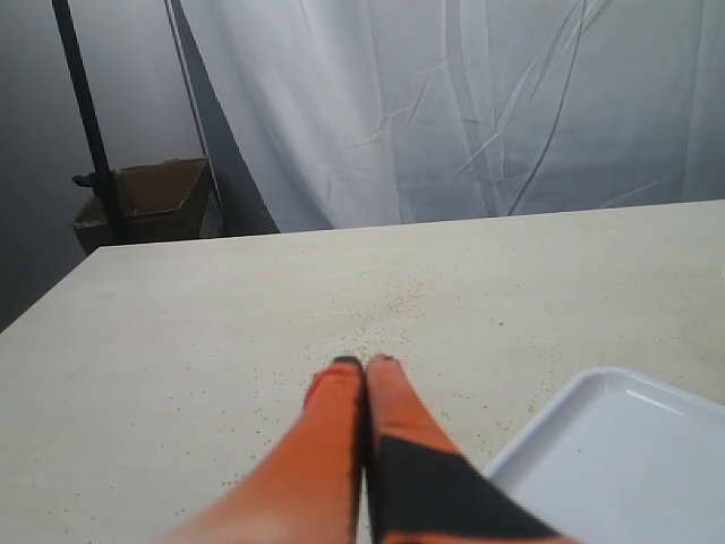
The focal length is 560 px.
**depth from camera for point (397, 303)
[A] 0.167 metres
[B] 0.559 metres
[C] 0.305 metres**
[B] 0.559 metres

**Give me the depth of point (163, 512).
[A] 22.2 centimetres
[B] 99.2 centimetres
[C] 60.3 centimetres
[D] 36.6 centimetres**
[D] 36.6 centimetres

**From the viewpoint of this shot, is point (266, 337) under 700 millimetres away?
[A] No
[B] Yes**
[B] Yes

